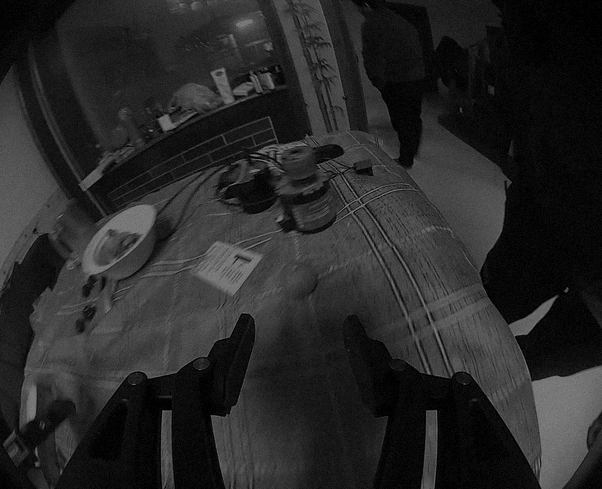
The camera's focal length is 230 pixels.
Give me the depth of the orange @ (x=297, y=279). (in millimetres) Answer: 196 mm
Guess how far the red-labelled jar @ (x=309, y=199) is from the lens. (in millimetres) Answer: 229 mm
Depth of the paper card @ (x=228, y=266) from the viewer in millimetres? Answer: 257 mm
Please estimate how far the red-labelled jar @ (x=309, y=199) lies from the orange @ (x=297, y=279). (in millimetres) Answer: 85 mm
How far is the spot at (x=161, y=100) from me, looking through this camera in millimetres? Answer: 778 mm
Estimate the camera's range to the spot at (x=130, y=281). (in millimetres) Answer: 285 mm
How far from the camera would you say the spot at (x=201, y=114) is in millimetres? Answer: 739 mm
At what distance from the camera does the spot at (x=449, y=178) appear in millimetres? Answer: 1402 mm
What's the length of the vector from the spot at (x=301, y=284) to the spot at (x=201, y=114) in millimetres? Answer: 902 mm
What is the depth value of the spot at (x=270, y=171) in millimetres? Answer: 297 mm
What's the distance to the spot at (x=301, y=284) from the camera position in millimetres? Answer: 196 mm
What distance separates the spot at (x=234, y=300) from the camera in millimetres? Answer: 224 mm
